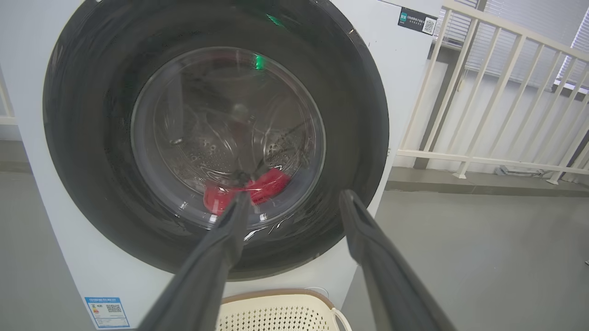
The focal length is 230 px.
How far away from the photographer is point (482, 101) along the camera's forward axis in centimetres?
144.7

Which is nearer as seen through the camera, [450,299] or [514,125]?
[450,299]

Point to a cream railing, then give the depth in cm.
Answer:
(483, 92), 141.8 cm

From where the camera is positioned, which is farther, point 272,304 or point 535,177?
point 535,177

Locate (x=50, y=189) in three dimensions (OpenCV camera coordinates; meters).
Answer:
(-0.376, 0.018, 0.322)

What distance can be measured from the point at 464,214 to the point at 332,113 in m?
1.353

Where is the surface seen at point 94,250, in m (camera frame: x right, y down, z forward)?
(-0.357, 0.129, 0.381)

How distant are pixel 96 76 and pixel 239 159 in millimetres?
244

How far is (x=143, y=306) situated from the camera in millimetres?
459

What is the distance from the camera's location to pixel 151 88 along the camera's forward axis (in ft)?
1.006

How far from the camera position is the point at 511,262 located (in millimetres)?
926

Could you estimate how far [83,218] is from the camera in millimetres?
352

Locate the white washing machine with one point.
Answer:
[27,92]

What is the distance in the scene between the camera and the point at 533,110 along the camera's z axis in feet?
4.913

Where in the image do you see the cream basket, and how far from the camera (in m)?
(276,308), 0.514 m

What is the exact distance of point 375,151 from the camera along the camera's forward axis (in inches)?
13.65

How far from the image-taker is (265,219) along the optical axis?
0.433 meters

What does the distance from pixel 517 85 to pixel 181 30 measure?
79.68 inches

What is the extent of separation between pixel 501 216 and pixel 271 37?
166.9cm
